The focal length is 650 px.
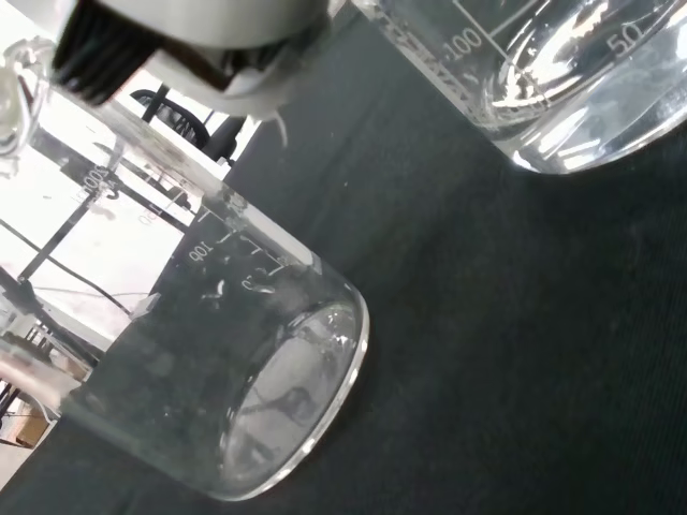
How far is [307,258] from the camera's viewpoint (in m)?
0.160

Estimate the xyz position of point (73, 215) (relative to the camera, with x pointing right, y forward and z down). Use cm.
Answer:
(-5.4, 13.2, -0.9)

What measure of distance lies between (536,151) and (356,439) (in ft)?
0.225

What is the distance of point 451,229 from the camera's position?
162 millimetres

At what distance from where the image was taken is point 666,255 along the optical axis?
101 mm

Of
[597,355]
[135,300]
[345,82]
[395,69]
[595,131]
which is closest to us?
[597,355]

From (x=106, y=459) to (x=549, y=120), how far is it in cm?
23.1

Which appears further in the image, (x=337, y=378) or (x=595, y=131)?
(x=337, y=378)

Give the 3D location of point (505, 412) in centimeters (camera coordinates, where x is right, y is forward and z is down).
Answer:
(2.6, 10.7, 2.5)

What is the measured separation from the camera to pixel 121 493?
0.231m

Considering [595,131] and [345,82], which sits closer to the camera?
[595,131]

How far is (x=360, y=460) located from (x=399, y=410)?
13 millimetres

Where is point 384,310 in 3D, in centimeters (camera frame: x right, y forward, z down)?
(0.9, 16.2, 1.3)

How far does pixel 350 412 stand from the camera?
0.144 metres

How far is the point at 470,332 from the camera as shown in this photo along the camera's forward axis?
5.04 inches

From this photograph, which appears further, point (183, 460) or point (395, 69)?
point (395, 69)

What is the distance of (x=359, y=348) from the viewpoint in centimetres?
15.5

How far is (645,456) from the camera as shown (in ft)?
0.271

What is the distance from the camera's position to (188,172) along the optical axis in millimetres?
145

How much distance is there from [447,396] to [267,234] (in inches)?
2.34

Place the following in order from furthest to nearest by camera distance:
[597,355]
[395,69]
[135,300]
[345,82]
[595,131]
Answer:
[345,82]
[395,69]
[135,300]
[595,131]
[597,355]

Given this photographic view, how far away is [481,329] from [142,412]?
2.95 inches

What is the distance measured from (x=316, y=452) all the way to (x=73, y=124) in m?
0.085
